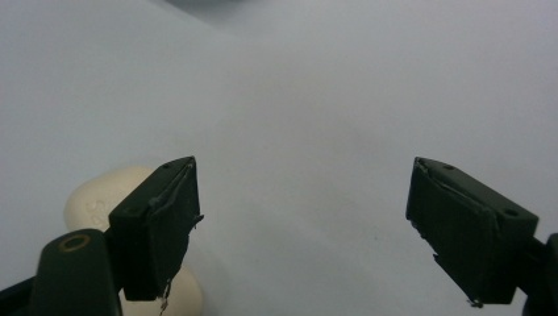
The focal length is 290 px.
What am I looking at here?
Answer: It's a close view from a gripper's camera, showing its two dark fingers spread apart above a plain whitish-grey surface, with something smooth and cream-coloured partly hidden behind the left finger and a dark shape at the top edge.
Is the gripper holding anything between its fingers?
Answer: No, the space between the two fingers is empty.
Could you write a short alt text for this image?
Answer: Two black gripper fingers over a pale surface, with rounded cream-coloured shapes at the lower left.
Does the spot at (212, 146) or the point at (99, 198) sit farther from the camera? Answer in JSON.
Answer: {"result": "spot at (212, 146)"}
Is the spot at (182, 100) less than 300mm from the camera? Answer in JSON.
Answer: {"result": true}
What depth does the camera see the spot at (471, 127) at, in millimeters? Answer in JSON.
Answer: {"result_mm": 218}
